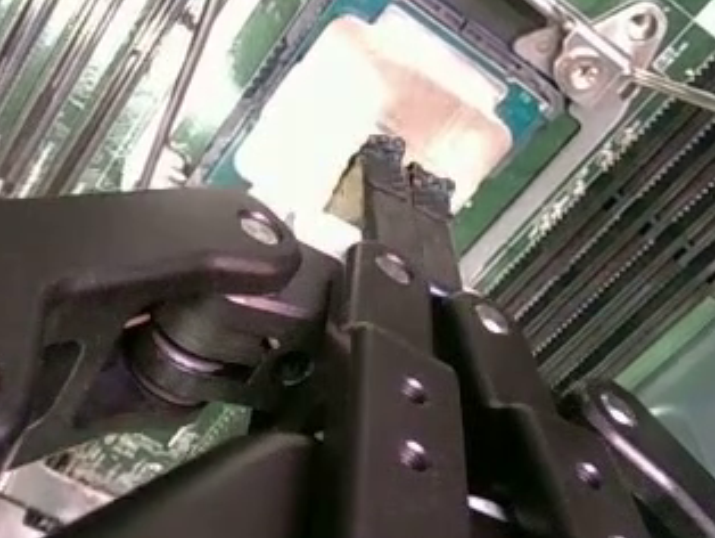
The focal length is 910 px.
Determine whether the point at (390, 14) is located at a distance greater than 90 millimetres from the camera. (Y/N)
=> Y
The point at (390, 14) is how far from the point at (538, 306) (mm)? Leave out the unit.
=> 75
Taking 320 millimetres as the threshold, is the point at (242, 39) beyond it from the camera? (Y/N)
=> N
